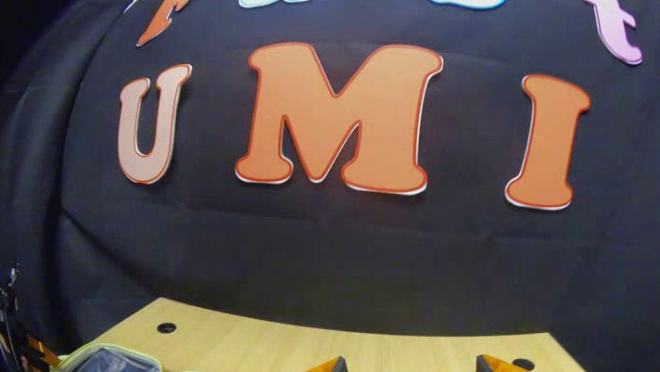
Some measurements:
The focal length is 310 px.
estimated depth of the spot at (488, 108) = 0.464 m
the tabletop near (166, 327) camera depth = 0.584 m
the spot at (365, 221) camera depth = 0.533 m
